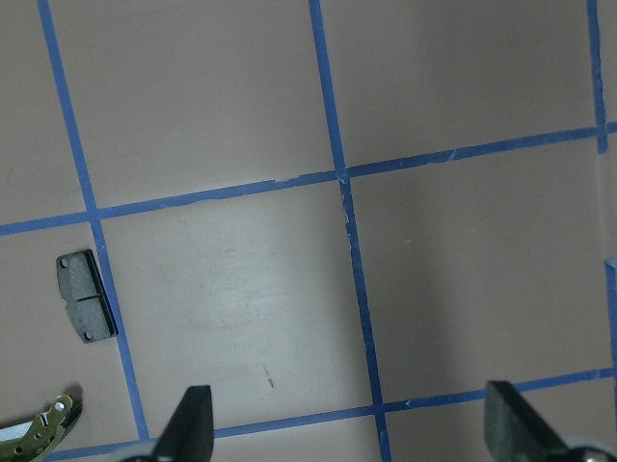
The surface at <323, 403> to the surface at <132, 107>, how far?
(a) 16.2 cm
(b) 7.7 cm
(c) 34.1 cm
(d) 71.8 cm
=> c
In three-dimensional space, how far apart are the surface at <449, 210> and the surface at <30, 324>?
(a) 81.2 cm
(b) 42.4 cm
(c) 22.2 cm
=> b
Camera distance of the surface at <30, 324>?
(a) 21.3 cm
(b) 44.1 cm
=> b
